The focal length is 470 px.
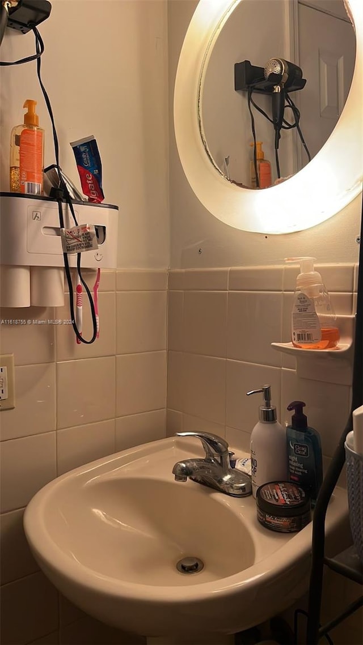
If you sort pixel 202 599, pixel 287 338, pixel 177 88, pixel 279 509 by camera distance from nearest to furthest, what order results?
pixel 202 599 → pixel 279 509 → pixel 287 338 → pixel 177 88

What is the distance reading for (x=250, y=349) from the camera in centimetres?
107

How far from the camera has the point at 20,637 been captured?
1062 mm

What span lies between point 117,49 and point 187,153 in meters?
0.31

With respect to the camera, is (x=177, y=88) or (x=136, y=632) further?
(x=177, y=88)

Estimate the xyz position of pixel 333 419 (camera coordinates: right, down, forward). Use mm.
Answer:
(295, 189, 916)

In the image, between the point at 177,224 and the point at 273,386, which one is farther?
the point at 177,224

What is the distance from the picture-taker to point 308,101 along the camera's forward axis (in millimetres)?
924

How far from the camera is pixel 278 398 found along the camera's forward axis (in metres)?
1.01

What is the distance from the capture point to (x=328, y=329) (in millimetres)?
863

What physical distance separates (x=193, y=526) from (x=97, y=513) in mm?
211

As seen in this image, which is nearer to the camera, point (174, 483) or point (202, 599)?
point (202, 599)

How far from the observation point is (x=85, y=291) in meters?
1.11

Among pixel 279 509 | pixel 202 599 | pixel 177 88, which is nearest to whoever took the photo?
pixel 202 599

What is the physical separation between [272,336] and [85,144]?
59 centimetres

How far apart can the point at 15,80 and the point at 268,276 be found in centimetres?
69

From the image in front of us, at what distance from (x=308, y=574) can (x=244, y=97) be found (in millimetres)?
969

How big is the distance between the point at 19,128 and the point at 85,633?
118cm

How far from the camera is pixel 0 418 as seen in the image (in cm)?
102

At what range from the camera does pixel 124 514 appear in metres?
1.06

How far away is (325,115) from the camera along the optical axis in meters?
0.89

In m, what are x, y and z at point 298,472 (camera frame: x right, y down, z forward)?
(0.22, 0.28, 0.88)

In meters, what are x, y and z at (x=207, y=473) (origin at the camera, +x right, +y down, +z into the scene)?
(0.05, 0.32, 0.99)
